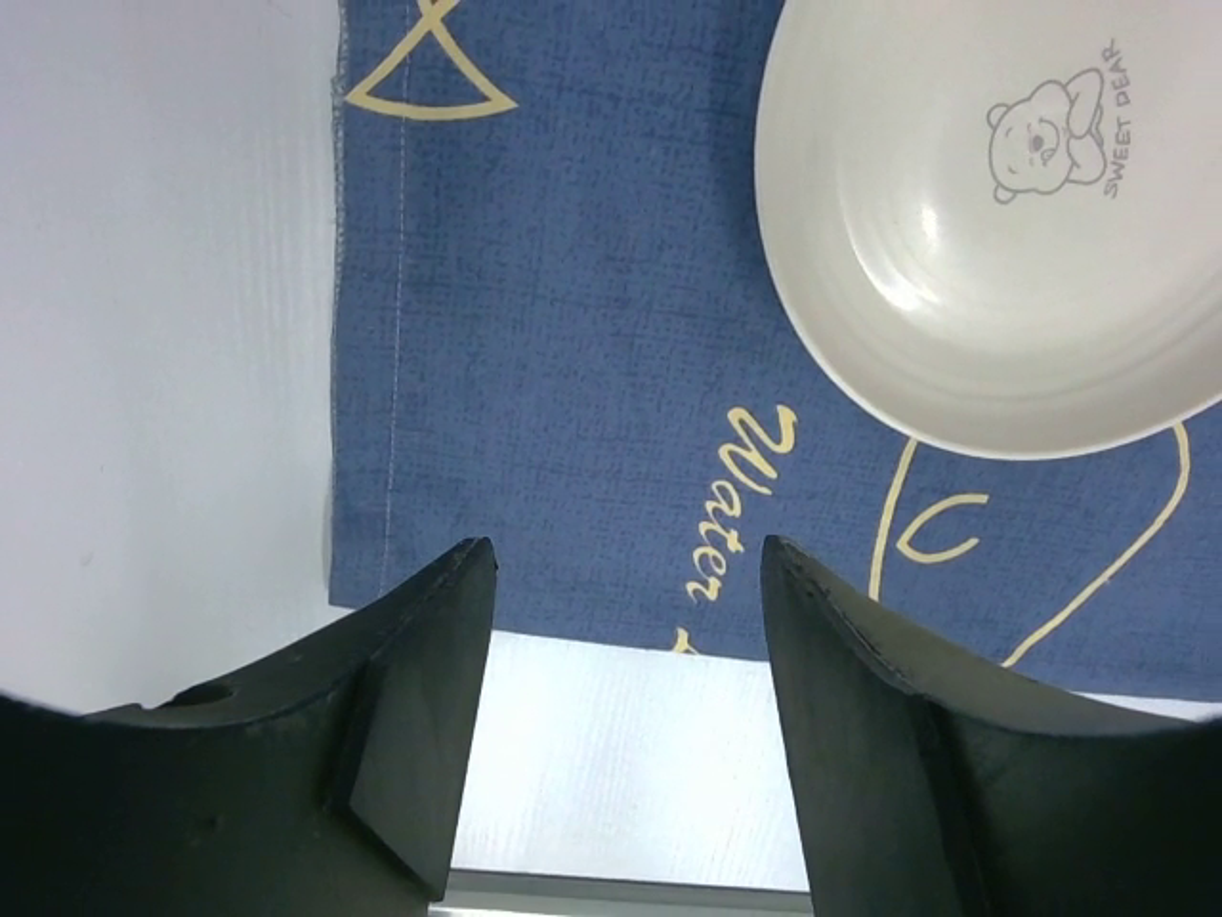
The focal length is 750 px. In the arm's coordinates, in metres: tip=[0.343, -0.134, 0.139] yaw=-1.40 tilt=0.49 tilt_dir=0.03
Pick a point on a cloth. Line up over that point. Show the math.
Cloth: at (579, 381)
Going straight down, the gripper lands at: (604, 386)
Error right in the image ≈ -0.009 m
Error up in the image ≈ 0.003 m
Image right, in the arm's axes = (cos(yaw), sin(yaw)) = (cos(-1.40), sin(-1.40)) = (0.170, -0.985)
Image up, in the arm's axes = (-sin(yaw), cos(yaw)) = (0.985, 0.170)
Move = error right × image right + error up × image up = -0.009 × (0.170, -0.985) + 0.003 × (0.985, 0.170) = (0.001, 0.009) m
Target = tip + move = (0.343, -0.134) + (0.001, 0.009) = (0.344, -0.125) m
Distance to move = √(0.001² + 0.009²) = 0.009 m
Lined up before moving (within 0.02 m)? 0.009 < 0.02, so yes
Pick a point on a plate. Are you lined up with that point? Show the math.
Plate: at (990, 176)
Going straight down, the gripper lands at: (604, 386)
Error right in the image ≈ 0.122 m
Error up in the image ≈ 0.066 m
Image right, in the arm's axes = (cos(yaw), sin(yaw)) = (cos(-1.40), sin(-1.40)) = (0.170, -0.985)
Image up, in the arm's axes = (-sin(yaw), cos(yaw)) = (0.985, 0.170)
Move = error right × image right + error up × image up = 0.122 × (0.170, -0.985) + 0.066 × (0.985, 0.170) = (0.086, -0.109) m
Target = tip + move = (0.343, -0.134) + (0.086, -0.109) = (0.429, -0.243) m
Distance to move = √(0.086² + (-0.109)²) = 0.139 m
Lined up (within 0.02 m)? 0.139 ≥ 0.02, so no
